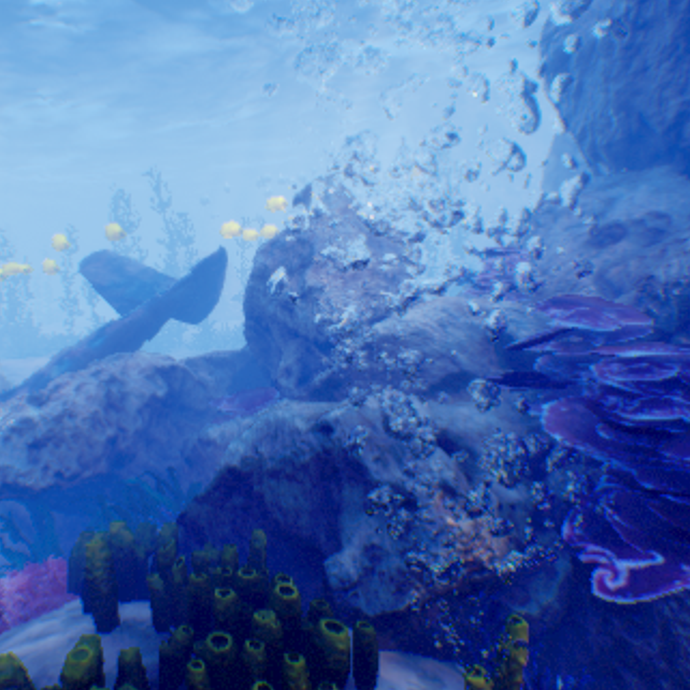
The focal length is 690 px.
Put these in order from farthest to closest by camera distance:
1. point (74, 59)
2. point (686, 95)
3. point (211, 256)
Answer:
point (74, 59) > point (211, 256) > point (686, 95)

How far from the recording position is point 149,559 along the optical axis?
19.9 ft

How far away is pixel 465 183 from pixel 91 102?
21.7 meters

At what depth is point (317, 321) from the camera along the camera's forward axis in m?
9.87

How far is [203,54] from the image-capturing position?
2837 cm

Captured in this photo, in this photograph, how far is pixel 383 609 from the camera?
4.83 meters

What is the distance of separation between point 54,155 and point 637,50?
4973 cm

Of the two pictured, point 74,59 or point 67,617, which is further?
point 74,59

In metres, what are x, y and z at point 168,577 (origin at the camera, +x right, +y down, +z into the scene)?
(-1.32, 1.68, 5.03)

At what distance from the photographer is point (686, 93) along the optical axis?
8.61m

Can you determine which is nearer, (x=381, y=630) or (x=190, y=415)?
(x=381, y=630)

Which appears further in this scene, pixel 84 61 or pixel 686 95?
pixel 84 61

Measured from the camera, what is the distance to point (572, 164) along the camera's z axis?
1678 cm

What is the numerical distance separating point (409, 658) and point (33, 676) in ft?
8.13

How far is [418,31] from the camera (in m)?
28.9

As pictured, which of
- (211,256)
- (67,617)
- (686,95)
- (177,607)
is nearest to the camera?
(177,607)

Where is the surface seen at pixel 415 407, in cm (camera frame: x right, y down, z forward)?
(55, 51, 604)

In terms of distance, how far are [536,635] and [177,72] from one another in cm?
3086

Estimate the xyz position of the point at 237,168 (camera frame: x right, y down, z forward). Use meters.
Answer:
(-11.62, -18.70, 70.33)

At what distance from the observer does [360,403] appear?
576 centimetres

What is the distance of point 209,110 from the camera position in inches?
1572

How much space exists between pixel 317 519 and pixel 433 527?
106 centimetres

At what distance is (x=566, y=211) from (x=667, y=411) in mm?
6769
